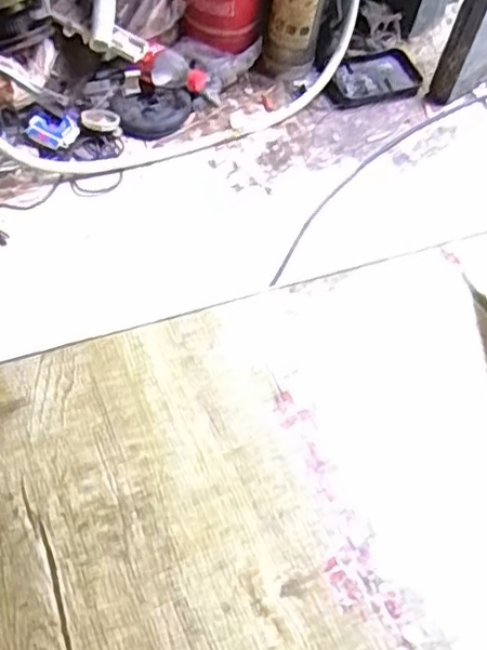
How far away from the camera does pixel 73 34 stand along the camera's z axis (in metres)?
1.10

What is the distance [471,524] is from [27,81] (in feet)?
3.19

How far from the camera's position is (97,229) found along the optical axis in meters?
1.09

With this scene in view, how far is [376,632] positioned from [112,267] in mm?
816

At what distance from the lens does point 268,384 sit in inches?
16.09

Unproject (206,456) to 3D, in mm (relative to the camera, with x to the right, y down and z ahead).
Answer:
(-21, 72, 378)

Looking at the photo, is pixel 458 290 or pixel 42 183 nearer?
pixel 458 290

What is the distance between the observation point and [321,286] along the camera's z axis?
1.499 feet

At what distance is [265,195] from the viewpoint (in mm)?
1157

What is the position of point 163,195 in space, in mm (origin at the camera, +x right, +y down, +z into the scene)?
(-132, -212, 1138)

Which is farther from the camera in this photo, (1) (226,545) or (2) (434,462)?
(2) (434,462)

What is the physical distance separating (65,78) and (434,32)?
74.6 centimetres

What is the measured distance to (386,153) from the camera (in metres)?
1.23

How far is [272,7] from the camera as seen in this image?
4.013 feet

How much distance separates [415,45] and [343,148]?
34.3 centimetres

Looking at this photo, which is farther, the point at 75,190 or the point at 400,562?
the point at 75,190

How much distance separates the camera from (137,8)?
1161 millimetres

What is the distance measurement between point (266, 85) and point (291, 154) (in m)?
0.17

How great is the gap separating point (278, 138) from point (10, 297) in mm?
531

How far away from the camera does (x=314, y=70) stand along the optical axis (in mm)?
1300

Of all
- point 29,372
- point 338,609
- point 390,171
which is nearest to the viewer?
point 338,609

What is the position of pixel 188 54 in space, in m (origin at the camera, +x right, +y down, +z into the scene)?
(-0.095, -0.462, 1.194)

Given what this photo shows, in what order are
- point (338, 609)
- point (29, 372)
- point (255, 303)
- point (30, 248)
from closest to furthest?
point (338, 609) → point (29, 372) → point (255, 303) → point (30, 248)
